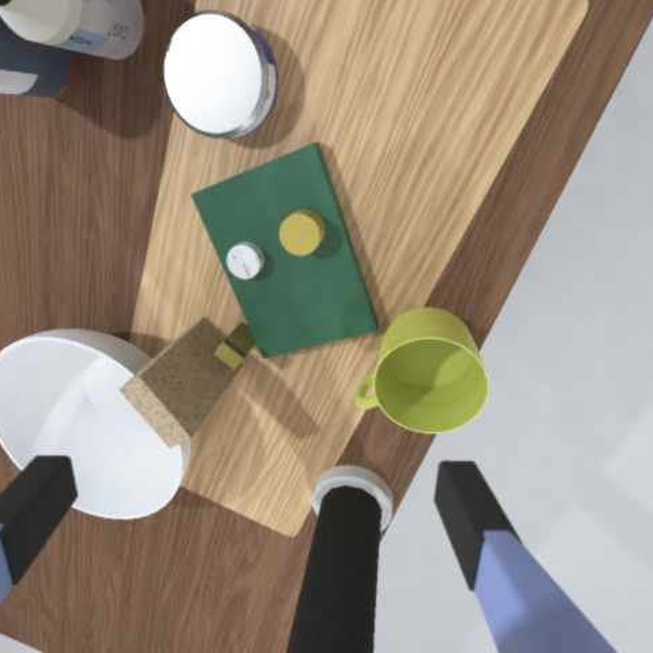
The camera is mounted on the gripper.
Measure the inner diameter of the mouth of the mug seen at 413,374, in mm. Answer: 86
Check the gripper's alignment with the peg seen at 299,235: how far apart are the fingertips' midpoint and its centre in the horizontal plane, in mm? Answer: 50
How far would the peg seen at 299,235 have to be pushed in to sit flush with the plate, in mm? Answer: 22
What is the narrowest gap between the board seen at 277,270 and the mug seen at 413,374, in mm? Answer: 8
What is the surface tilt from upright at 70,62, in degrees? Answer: 0
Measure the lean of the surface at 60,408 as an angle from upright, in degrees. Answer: 47
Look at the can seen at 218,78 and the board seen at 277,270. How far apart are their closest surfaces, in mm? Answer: 27
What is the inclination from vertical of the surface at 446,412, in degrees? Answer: 3
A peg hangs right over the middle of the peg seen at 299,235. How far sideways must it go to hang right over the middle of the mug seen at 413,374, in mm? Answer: 157
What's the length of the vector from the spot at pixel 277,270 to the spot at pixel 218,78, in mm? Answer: 157
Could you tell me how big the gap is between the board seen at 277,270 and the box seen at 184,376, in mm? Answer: 35
